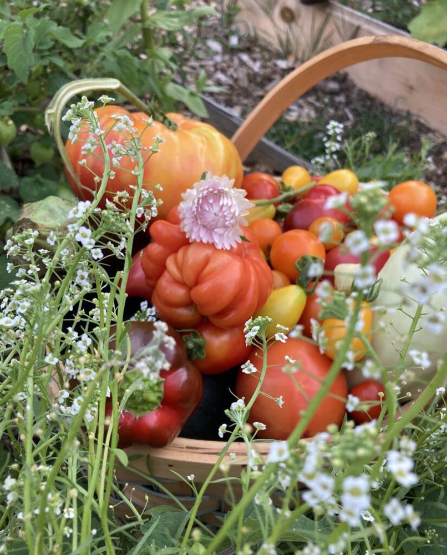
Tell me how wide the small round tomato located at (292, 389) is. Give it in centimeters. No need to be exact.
7 cm
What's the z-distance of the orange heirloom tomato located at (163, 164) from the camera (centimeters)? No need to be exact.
63 cm
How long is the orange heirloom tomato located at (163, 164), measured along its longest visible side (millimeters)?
123 mm
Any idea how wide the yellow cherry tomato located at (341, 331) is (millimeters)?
38 mm
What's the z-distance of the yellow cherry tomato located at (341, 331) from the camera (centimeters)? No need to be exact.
57 cm
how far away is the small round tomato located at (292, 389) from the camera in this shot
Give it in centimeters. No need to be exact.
56 cm
